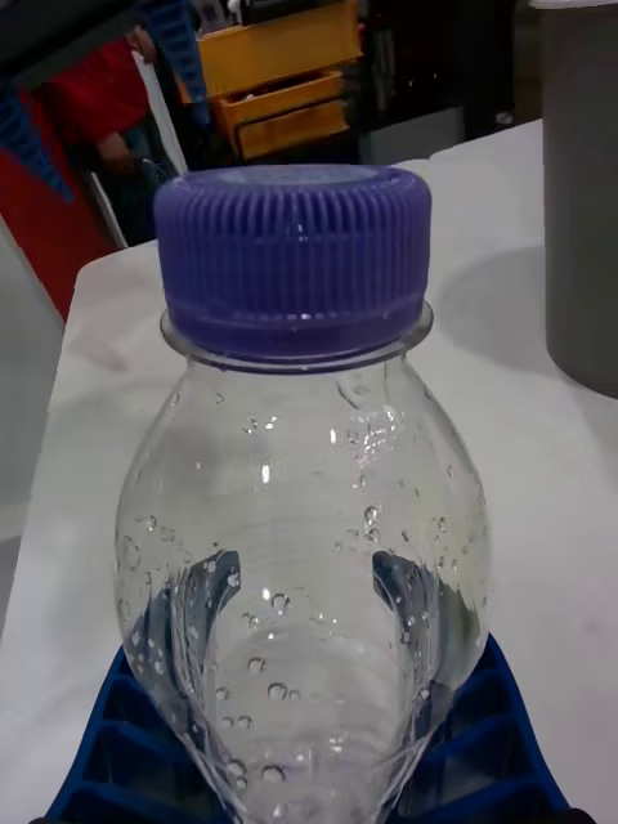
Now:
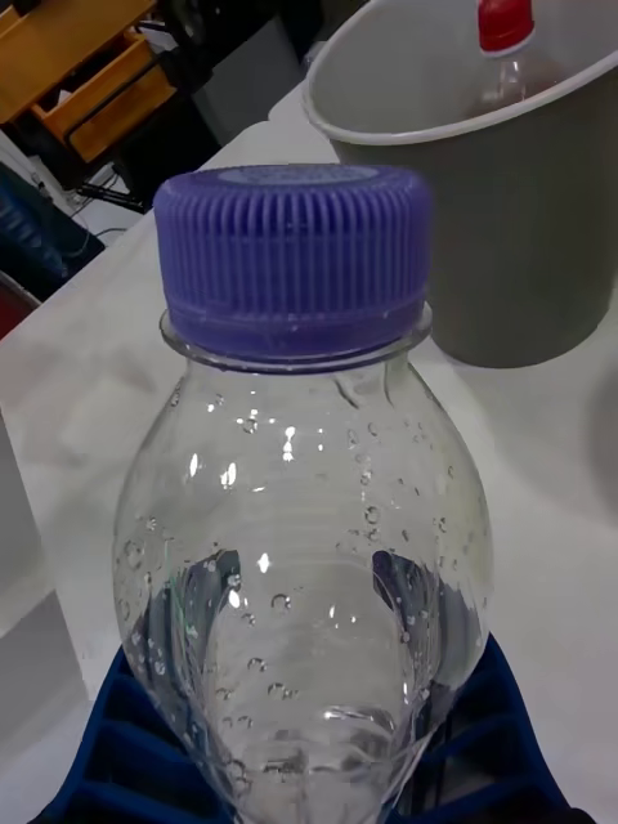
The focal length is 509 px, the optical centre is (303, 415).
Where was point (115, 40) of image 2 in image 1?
[312, 72]
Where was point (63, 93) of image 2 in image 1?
[250, 96]
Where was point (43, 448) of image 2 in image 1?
[93, 346]
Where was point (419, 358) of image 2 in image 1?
[528, 369]
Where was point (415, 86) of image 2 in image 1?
out of view
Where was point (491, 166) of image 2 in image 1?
out of view
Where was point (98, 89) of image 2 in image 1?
[282, 100]
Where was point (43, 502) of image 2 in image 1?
[68, 389]
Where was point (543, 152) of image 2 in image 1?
out of view
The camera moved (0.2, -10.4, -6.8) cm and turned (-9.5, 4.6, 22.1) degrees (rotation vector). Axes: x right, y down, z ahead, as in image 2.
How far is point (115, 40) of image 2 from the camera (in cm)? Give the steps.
In image 1: (312, 72)
Lens distortion: too large to triangulate
Depth by eye: about 110.8 cm
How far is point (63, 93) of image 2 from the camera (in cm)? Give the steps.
In image 1: (250, 96)
Lens distortion: too large to triangulate
Depth by eye: about 108.2 cm
